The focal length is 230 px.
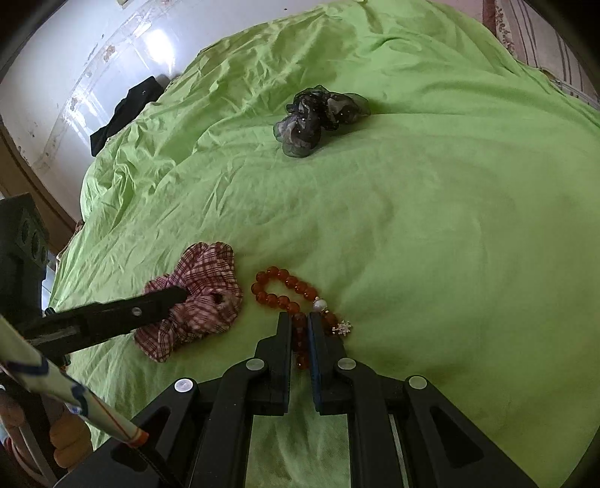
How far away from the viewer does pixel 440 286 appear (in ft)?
0.292

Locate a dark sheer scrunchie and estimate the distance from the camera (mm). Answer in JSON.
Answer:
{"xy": [319, 116], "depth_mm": 190}

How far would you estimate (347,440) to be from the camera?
0.069 metres

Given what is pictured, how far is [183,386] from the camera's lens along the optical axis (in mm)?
64

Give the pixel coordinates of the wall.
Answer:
[113,64]

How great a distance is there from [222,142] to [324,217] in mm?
250

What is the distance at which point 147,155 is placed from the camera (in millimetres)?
356

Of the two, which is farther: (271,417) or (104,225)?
(104,225)

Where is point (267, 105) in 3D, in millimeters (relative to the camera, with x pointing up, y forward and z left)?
(221, 277, 40)

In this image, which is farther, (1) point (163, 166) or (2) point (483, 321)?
(1) point (163, 166)

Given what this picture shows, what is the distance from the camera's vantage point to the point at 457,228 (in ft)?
0.325

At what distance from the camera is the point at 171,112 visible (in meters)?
0.316

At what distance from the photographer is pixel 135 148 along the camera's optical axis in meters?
0.349

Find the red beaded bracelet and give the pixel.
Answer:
(289, 297)

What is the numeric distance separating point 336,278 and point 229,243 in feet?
0.310

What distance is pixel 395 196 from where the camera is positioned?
13.2 centimetres

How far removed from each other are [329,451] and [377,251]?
100 millimetres

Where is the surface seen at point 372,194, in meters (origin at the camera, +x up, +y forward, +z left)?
(0.043, 0.143, -0.051)

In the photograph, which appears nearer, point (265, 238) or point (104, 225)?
point (265, 238)

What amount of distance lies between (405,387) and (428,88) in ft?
0.845
